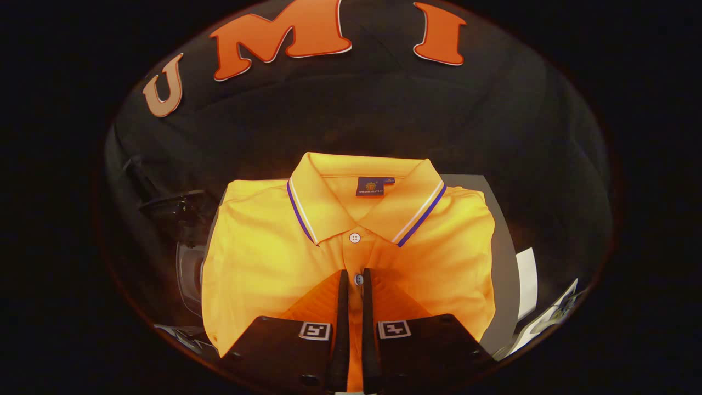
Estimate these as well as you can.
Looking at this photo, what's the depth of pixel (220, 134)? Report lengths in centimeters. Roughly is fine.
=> Pixel (220, 134) has a depth from the camera of 44 centimeters.
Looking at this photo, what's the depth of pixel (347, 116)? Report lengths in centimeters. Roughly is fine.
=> Pixel (347, 116) has a depth from the camera of 48 centimeters.
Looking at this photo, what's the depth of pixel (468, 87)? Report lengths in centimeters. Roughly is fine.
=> Pixel (468, 87) has a depth from the camera of 35 centimeters.
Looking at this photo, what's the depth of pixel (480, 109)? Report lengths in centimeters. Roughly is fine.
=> Pixel (480, 109) has a depth from the camera of 42 centimeters.
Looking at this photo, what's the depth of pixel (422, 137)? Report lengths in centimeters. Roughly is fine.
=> Pixel (422, 137) has a depth from the camera of 56 centimeters.
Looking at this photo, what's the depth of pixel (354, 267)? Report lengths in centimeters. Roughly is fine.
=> Pixel (354, 267) has a depth from the camera of 16 centimeters.
